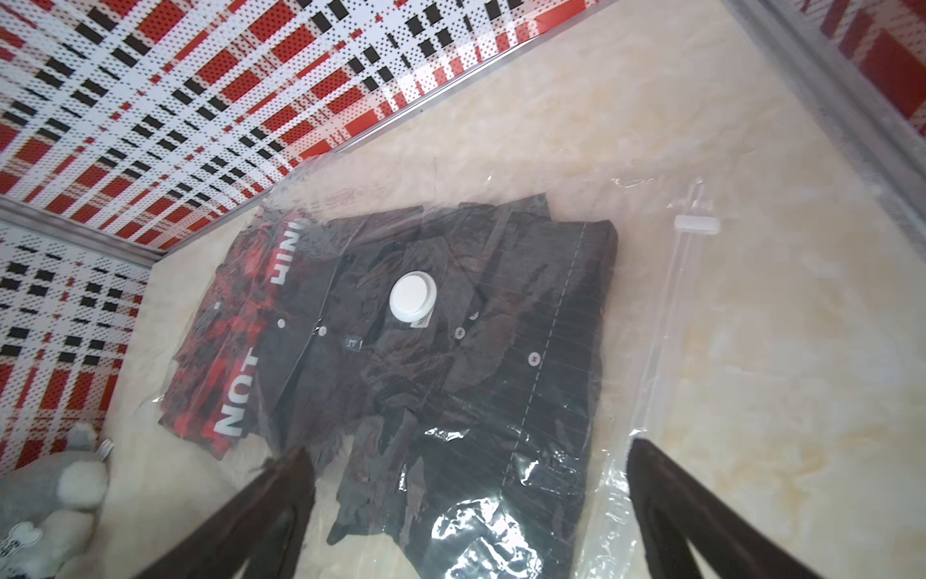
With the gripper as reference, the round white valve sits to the left.
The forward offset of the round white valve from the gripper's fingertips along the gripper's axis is 0.252 m.
